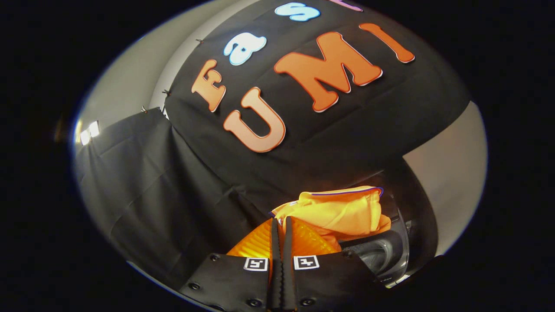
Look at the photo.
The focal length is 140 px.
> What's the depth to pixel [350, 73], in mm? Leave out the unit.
404
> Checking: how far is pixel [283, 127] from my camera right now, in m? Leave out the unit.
0.620
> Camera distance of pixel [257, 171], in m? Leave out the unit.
0.816
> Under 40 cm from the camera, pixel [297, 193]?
no
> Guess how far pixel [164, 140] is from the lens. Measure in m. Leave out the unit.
0.714
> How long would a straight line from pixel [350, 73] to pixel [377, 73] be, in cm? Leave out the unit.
13.1
